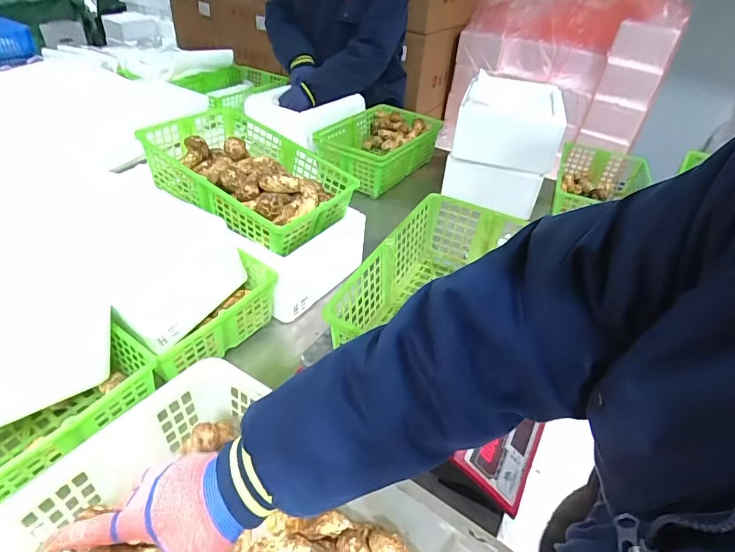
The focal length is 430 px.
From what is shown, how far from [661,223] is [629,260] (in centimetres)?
2.4

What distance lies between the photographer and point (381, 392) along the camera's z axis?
0.31 metres

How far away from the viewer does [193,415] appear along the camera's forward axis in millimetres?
467

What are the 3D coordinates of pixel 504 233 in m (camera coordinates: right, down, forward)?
(0.212, -0.066, 0.673)

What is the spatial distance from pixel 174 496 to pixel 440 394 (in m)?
0.21

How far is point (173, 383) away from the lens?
17.23 inches

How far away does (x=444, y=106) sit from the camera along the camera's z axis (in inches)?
84.07

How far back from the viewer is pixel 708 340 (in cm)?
19.4

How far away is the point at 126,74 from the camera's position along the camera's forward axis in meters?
1.42

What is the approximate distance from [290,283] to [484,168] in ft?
1.67

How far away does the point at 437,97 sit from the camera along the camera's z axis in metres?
2.18

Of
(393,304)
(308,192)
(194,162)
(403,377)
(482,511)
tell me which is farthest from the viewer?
(194,162)

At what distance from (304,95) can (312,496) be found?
1.21 meters

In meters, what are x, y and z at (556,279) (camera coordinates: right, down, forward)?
(0.112, 0.002, 0.256)

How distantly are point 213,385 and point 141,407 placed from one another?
6.8 centimetres

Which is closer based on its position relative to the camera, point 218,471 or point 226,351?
point 218,471

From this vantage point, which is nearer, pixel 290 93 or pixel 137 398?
pixel 137 398

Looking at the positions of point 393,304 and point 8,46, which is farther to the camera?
point 8,46

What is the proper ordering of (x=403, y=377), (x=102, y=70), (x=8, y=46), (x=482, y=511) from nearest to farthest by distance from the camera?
(x=403, y=377)
(x=482, y=511)
(x=102, y=70)
(x=8, y=46)

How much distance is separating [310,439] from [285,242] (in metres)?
0.42

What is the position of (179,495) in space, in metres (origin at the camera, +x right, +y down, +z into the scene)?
(-0.142, 0.166, 0.329)

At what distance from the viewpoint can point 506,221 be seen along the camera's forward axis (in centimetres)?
66.5

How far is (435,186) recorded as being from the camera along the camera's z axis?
1.17 metres
